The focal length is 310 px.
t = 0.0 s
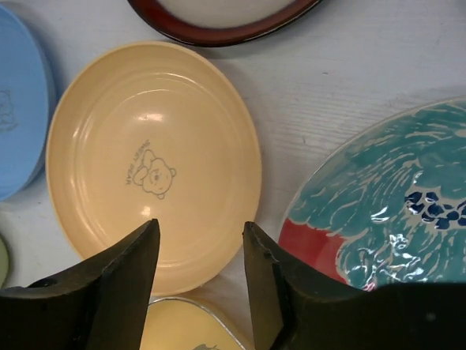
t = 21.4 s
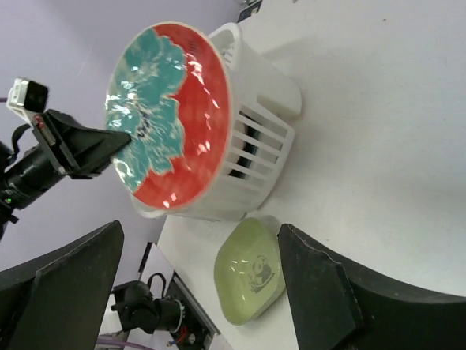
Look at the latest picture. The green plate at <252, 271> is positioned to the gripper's right.
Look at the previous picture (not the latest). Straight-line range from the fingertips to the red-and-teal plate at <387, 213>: 12.5 cm.
